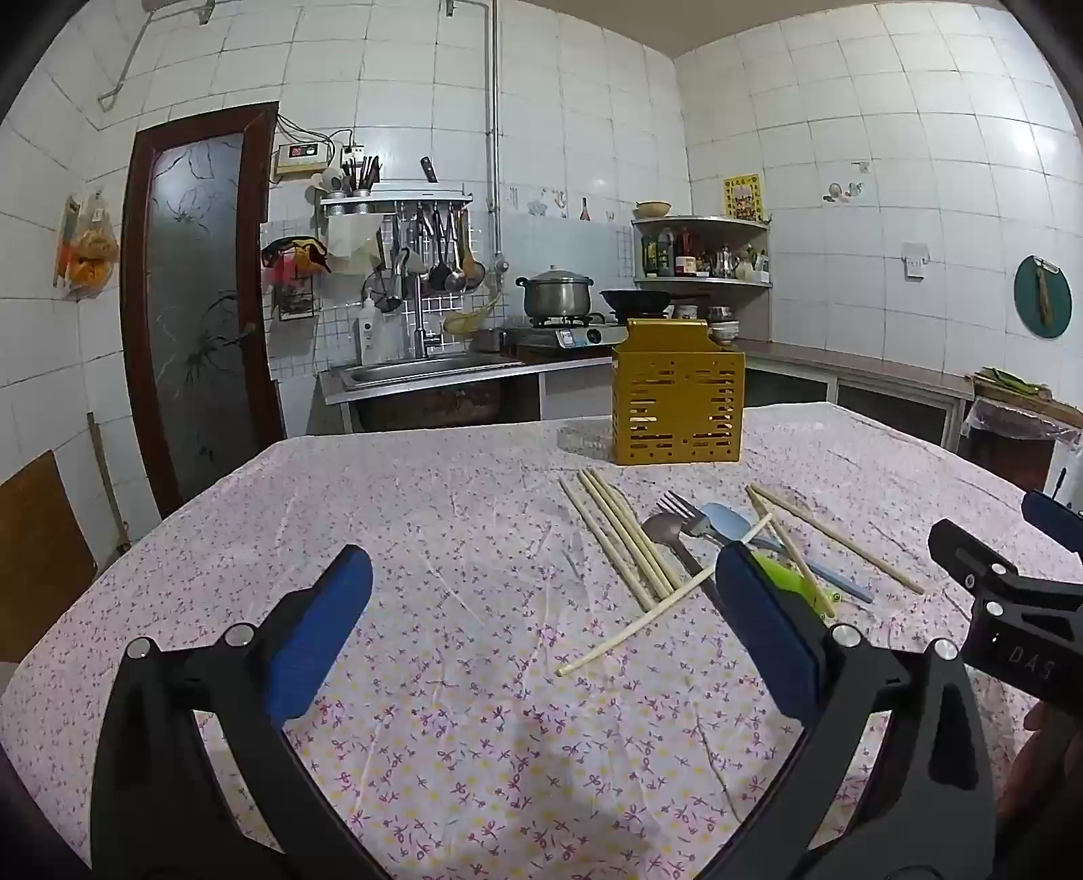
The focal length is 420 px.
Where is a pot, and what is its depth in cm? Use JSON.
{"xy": [558, 292], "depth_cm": 142.3}
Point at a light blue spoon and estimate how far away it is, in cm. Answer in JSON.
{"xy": [723, 518], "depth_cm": 33.2}
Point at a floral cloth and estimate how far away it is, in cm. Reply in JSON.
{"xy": [441, 734], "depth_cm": 15.6}
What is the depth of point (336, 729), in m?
0.149
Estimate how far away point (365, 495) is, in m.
0.415
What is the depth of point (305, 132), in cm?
109.8
